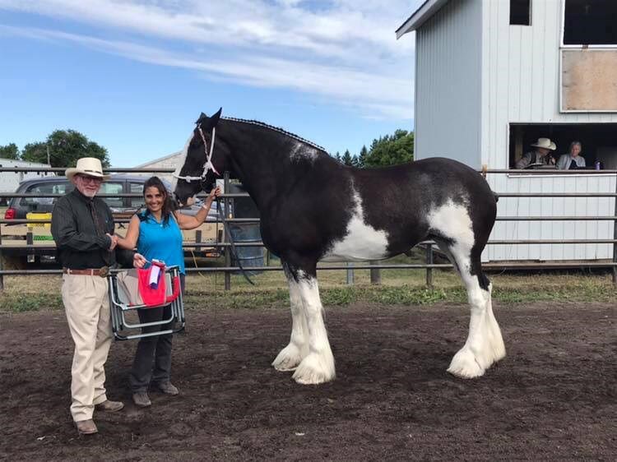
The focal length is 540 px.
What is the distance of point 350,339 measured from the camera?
522 centimetres

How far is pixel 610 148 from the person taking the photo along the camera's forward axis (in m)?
11.3

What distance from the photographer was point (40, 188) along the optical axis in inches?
353

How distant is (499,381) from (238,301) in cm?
378

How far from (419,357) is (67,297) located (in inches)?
113

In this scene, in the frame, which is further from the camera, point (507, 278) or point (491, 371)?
point (507, 278)

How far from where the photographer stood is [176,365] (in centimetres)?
443

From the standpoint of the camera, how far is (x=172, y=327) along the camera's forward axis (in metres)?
3.60

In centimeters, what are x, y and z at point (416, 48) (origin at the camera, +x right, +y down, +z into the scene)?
(239, -405, 1191)

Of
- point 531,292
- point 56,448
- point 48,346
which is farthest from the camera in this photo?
point 531,292

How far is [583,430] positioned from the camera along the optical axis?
10.1 feet

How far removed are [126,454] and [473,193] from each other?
3016mm

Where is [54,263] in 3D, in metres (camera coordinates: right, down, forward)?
(-4.30, 0.55, 9.14)

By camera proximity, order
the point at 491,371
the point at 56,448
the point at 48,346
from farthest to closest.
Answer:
1. the point at 48,346
2. the point at 491,371
3. the point at 56,448

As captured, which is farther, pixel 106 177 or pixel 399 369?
pixel 399 369

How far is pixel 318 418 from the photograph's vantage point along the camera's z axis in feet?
10.9

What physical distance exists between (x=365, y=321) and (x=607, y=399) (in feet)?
9.03

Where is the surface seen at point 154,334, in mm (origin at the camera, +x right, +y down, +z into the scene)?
(-968, 653, 3383)

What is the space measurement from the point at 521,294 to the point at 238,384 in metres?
4.74

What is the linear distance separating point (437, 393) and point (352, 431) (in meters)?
0.90

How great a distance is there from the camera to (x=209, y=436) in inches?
120

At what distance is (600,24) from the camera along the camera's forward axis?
11883 millimetres
